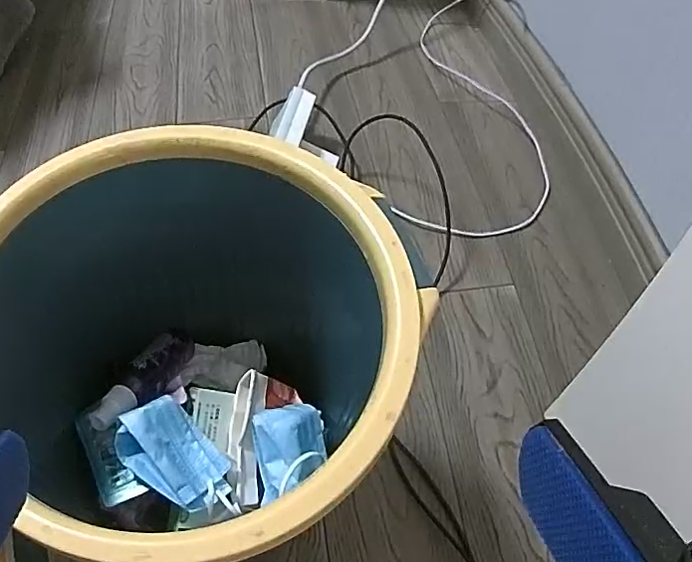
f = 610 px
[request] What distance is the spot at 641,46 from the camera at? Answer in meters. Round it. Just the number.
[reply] 0.57
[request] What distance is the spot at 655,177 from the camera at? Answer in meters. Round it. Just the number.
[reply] 0.59
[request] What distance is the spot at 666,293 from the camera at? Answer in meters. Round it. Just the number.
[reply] 0.36
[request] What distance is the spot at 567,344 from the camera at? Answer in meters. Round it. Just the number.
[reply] 0.60
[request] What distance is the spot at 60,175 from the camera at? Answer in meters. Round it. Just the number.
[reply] 0.34
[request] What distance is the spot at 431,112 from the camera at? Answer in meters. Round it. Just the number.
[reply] 0.79
